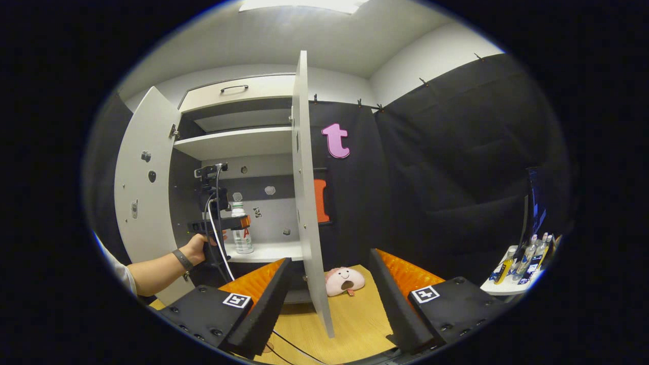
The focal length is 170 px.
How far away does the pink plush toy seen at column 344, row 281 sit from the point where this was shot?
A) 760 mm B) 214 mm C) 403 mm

A

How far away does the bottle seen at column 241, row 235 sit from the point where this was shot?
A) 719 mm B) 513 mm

B

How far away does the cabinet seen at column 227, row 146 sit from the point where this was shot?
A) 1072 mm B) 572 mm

B

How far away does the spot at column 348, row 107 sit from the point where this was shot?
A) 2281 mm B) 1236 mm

B

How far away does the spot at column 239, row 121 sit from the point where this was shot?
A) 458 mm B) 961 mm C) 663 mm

C

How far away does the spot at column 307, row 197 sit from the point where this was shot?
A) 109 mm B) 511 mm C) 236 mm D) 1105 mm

C

